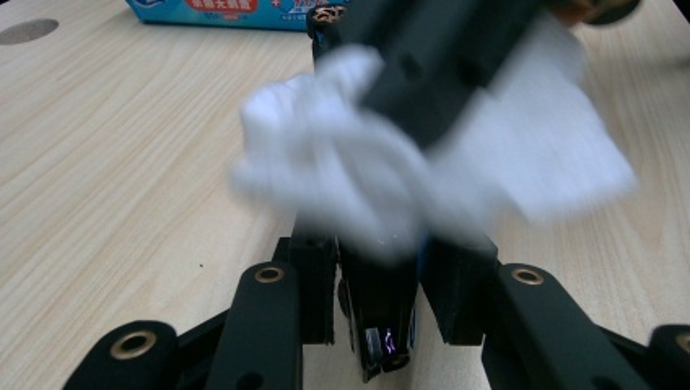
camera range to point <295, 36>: 10.7 inches
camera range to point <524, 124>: 2.6 inches
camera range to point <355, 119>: 2.1 inches
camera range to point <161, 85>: 9.3 inches
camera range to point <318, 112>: 2.0 inches
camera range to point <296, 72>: 9.4 inches
